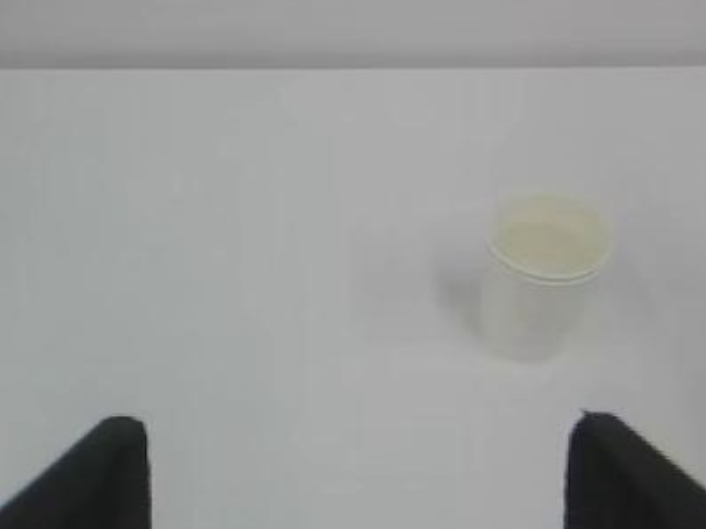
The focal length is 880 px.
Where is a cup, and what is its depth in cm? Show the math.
Position in the image: (549, 242)
Endpoints: (536, 359), (554, 196)
Size in the image = √((554 − 536)² + (359 − 196)²) = 164 px
Real size ≈ 9.7 cm
Distance = focal length × real size / size in the image = 880 × 9.7 / 164 = 52.0 cm
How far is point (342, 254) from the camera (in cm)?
58.8
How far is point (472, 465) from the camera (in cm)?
47.3
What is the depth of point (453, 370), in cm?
52.0
